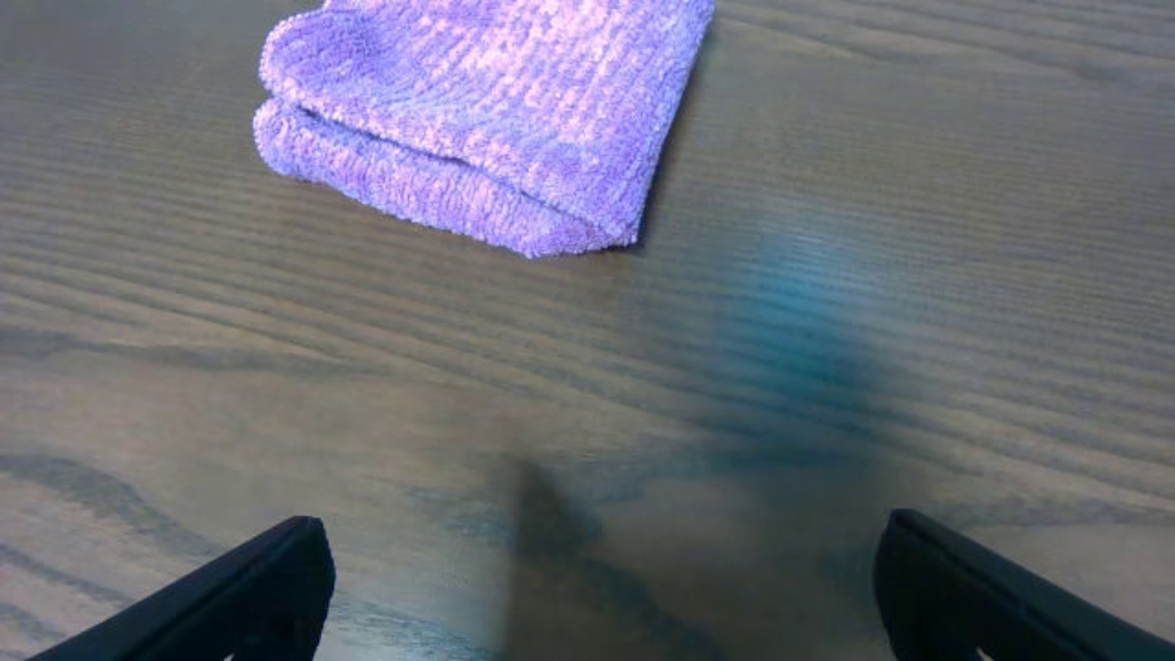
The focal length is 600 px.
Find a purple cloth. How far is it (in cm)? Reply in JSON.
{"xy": [474, 111], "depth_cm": 21.4}
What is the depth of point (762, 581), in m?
0.164
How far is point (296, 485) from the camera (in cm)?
18.3
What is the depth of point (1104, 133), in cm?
23.1
